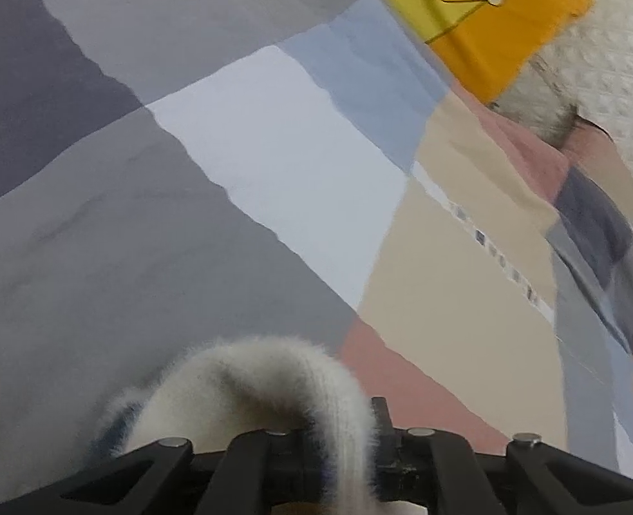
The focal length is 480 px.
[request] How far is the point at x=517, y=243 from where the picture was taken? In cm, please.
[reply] ~57.3 cm
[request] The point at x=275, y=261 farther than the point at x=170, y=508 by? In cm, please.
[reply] ~19.3 cm
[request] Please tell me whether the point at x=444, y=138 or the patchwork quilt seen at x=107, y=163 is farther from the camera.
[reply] The point at x=444, y=138
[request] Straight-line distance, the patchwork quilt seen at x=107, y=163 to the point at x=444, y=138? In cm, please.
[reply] ~46.4 cm
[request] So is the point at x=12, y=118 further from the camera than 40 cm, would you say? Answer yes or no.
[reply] No
